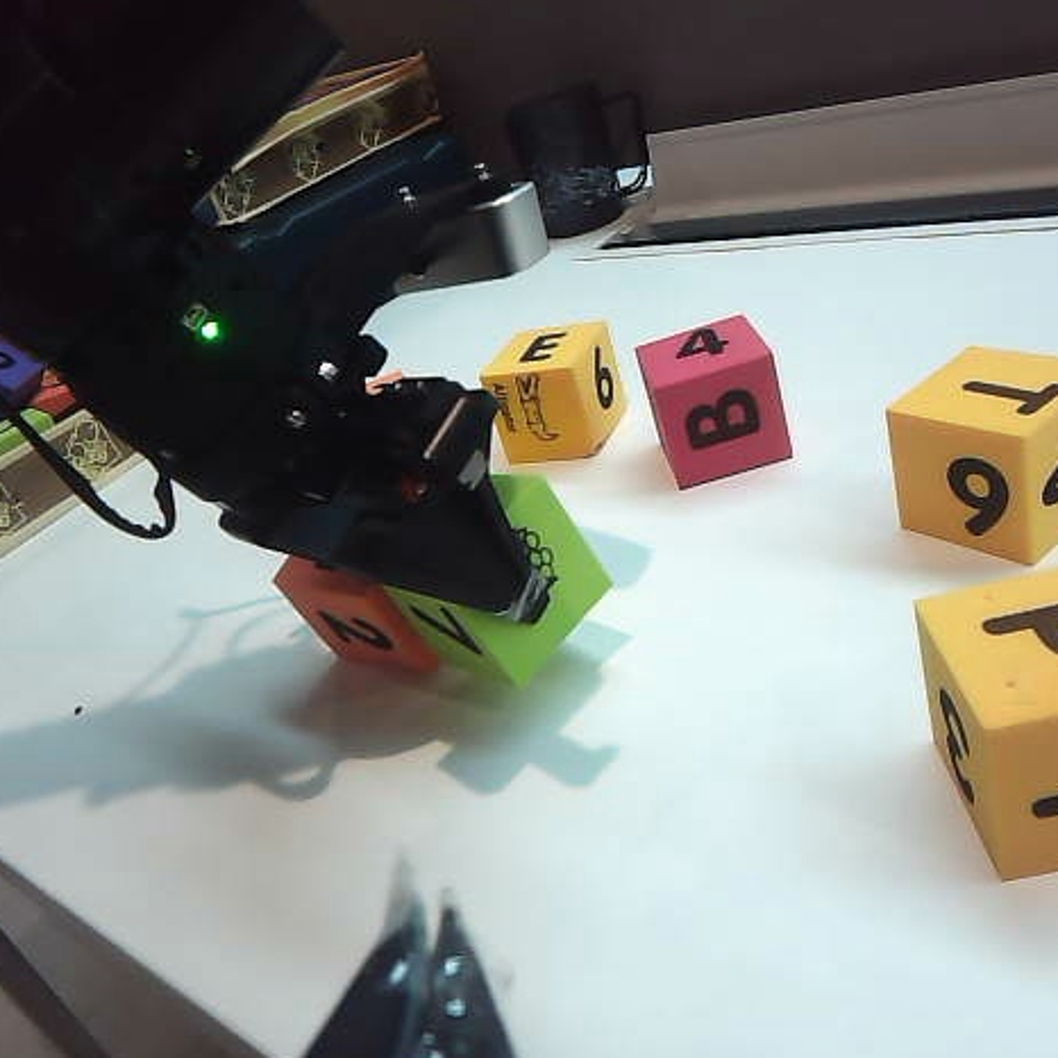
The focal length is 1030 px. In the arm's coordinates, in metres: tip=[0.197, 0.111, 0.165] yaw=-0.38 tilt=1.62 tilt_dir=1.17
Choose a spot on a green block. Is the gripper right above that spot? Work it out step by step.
Green block: pixel (482, 641)
Going straight down, the gripper lands: below the picture
Error right in the picture ≈ -0.039 m
Error up in the picture ≈ 0.207 m
Picture right, in the arm's axes = (cos(yaw), sin(yaw)) = (cos(-0.38), sin(-0.38)) = (0.929, -0.371)
Picture up, in the arm's axes = (-sin(yaw), cos(yaw)) = (0.371, 0.929)
Move = error right × picture right + error up × picture up = -0.039 × (0.929, -0.371) + 0.207 × (0.371, 0.929) = (0.041, 0.207) m
Target = tip + move = (0.197, 0.111) + (0.041, 0.207) = (0.238, 0.318) m
Length of the move = √(0.041² + 0.207²) = 0.211 m
Lined up (within 0.02 m)? 0.211 ≥ 0.02, so no
